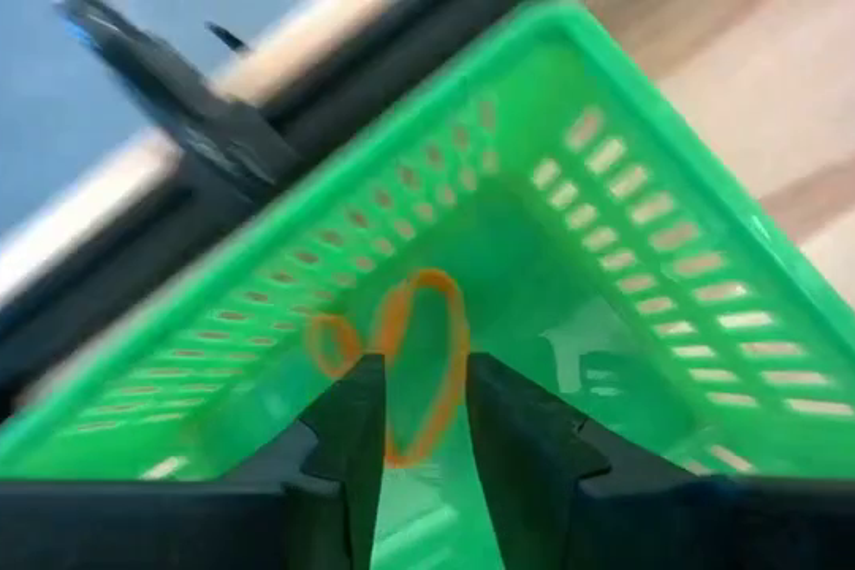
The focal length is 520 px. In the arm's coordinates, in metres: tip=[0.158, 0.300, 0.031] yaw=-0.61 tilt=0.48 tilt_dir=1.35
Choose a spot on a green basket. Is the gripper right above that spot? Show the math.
Green basket: at (531, 181)
Spot straight below the gripper: (446, 368)
Offset right in the picture ≈ 0.023 m
Offset up in the picture ≈ 0.050 m
Picture right, in the arm's axes = (cos(yaw), sin(yaw)) = (cos(-0.61), sin(-0.61)) = (0.820, -0.573)
Picture up, in the arm's axes = (-sin(yaw), cos(yaw)) = (0.573, 0.820)
Move = offset right * picture right + offset up * picture up = 0.023 * (0.820, -0.573) + 0.050 * (0.573, 0.820) = (0.048, 0.028) m
New position = tip + move = (0.158, 0.300) + (0.048, 0.028) = (0.206, 0.328) m
Length of the move = sqrt(0.048^2 + 0.028^2) = 0.056 m
Lined up (within 0.02 m)? 0.056 >= 0.02, so no
